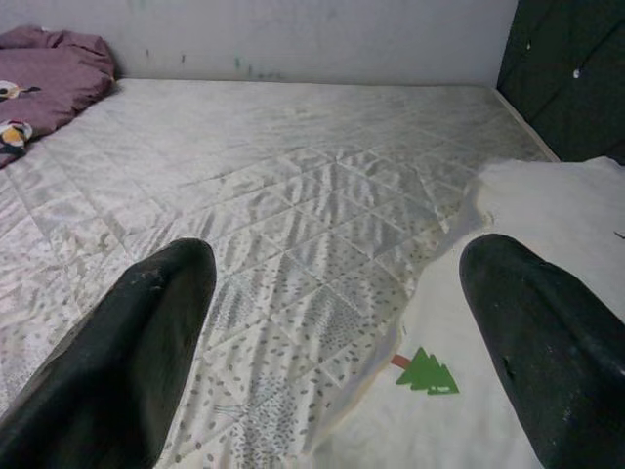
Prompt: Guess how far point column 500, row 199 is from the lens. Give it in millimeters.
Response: 515 millimeters, roughly.

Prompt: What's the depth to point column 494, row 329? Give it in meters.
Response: Roughly 0.087 meters from the viewpoint.

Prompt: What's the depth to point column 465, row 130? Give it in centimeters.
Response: The camera is 99.7 centimeters from point column 465, row 130.

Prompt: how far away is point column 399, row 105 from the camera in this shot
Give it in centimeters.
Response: Its depth is about 113.2 centimeters.

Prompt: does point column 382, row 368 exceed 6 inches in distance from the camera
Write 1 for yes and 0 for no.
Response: 1

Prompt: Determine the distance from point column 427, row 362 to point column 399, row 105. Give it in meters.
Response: About 0.940 meters, straight-line.

